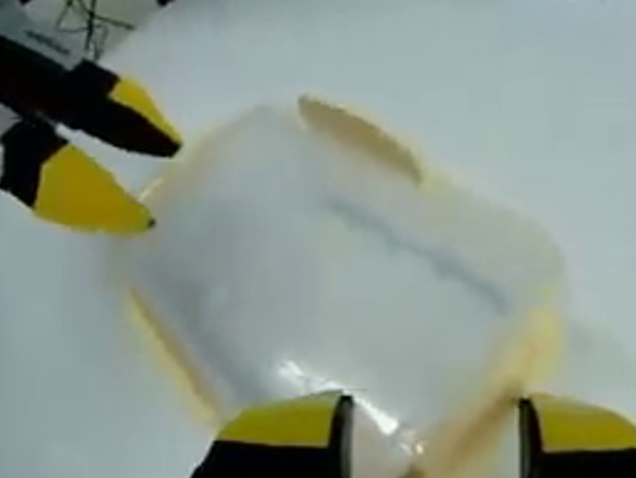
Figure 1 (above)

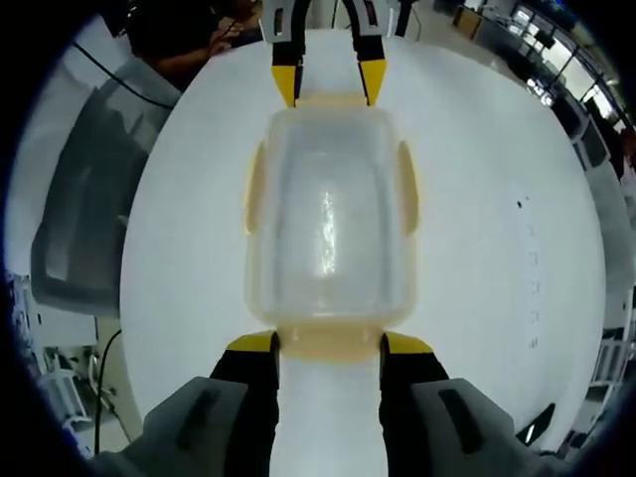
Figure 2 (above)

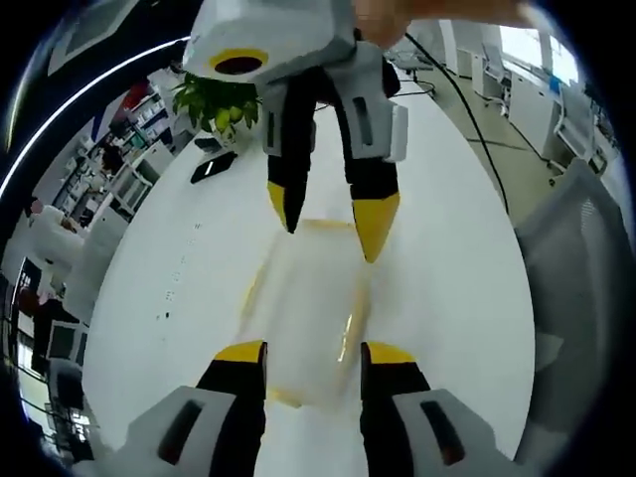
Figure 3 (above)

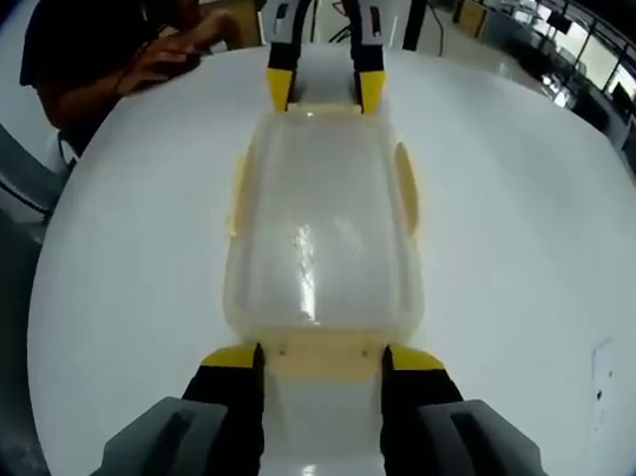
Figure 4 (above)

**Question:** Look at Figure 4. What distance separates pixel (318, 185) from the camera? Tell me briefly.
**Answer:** Estimated at 163 millimetres.

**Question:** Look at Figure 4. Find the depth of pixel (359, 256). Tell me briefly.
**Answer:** It's roughly 142 millimetres from the lens.

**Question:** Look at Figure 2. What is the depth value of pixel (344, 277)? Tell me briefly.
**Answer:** Looks like 193 millimetres.

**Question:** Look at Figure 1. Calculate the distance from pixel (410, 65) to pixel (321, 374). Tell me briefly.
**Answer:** Looks like 214 millimetres.

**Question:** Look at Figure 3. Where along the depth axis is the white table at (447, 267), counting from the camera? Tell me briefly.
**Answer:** I'd estimate 224 millimetres.

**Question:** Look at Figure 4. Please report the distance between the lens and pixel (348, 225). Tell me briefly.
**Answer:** Close to 150 millimetres.

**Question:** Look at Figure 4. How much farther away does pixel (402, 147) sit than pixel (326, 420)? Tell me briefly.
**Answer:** Pixel (402, 147) is farther by 78 millimetres.

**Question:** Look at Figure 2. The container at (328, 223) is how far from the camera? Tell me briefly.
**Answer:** Maybe 202 millimetres.

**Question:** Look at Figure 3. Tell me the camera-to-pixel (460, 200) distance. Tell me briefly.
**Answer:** Pixel (460, 200) sits about 266 millimetres away.

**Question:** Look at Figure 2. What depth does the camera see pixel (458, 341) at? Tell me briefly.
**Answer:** About 175 millimetres.

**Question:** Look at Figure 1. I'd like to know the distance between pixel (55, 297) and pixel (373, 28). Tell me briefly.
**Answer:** ~313 millimetres

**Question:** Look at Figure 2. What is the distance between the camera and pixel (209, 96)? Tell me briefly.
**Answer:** 262 millimetres.

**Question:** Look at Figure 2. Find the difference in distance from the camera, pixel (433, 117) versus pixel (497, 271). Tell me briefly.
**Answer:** Approximately 51 millimetres.

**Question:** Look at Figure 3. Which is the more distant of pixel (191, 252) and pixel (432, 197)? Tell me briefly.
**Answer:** It would be pixel (191, 252).

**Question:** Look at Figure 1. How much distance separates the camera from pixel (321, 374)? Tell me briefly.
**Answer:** It's about 221 millimetres away.

